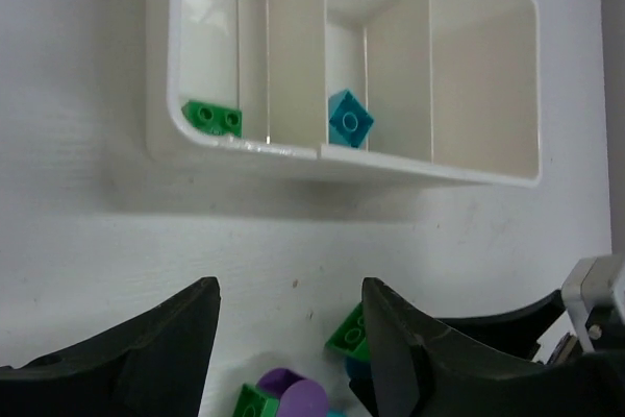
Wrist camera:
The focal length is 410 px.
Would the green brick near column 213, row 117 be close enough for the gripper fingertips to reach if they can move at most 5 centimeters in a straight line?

no

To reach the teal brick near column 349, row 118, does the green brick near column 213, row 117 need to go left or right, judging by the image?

right

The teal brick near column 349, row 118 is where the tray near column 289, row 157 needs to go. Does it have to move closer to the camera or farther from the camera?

farther

